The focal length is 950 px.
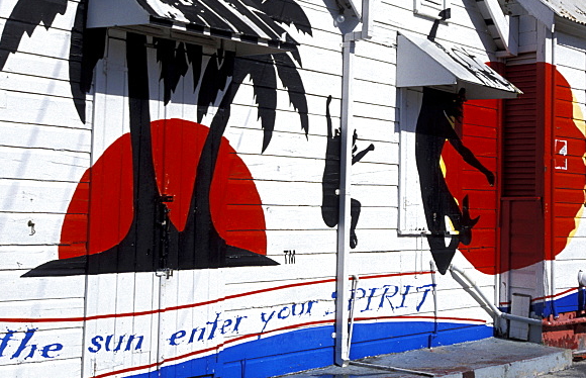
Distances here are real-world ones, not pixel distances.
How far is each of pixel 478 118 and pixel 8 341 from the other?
6.74 meters

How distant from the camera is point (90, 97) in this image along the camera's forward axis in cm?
763

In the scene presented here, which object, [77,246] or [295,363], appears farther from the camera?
[295,363]

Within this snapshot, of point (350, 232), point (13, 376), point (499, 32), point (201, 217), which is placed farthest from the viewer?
point (499, 32)

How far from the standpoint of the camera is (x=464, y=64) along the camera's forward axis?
35.8 ft

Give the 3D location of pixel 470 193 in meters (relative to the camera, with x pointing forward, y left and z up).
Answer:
(11.76, -2.20, -0.06)

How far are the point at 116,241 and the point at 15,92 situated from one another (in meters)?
1.45

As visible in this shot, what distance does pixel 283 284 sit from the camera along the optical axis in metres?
9.32

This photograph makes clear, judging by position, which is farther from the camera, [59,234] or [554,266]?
[554,266]

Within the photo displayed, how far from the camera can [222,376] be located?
28.8ft

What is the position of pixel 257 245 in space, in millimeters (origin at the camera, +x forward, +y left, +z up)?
(9032, 333, -523)

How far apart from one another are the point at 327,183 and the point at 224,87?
1677mm

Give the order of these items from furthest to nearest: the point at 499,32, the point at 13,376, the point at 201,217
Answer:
the point at 499,32 → the point at 201,217 → the point at 13,376

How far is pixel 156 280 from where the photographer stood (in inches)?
319

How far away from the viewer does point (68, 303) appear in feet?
24.6

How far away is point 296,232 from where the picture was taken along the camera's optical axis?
944 cm

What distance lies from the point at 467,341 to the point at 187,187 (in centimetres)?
502

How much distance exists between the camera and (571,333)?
1248 cm

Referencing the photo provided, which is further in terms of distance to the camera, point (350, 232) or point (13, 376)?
point (350, 232)

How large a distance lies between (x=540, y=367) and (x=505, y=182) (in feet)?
8.49

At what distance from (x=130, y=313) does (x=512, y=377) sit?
468 centimetres

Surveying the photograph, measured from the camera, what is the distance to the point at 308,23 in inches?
375

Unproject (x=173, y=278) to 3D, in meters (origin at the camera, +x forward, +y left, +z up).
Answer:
(8.27, 1.01, -0.76)
